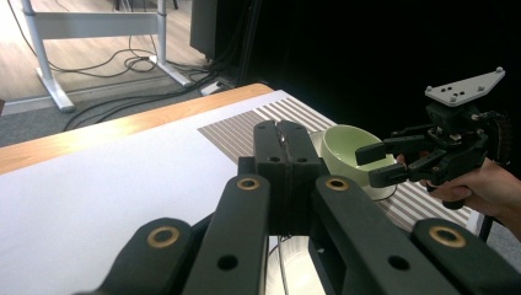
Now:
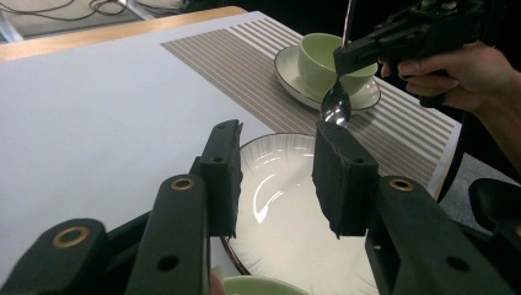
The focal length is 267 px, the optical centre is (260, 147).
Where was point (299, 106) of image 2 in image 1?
hidden
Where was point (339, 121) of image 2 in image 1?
hidden
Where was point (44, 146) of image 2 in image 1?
[102, 238]
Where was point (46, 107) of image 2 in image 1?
[103, 197]
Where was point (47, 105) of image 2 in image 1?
[104, 194]
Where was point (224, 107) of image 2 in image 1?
hidden
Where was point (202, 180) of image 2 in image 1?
on the gripper
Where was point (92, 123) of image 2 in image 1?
[141, 213]
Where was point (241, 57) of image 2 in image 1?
hidden
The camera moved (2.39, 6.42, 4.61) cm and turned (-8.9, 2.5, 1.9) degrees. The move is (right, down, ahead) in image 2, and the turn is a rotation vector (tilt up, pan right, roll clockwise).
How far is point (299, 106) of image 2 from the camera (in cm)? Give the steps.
In image 1: hidden, so can't triangulate
Depth ≈ 40.8 cm
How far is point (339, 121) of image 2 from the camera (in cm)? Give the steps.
In image 1: hidden, so can't triangulate
Depth ≈ 27.0 cm
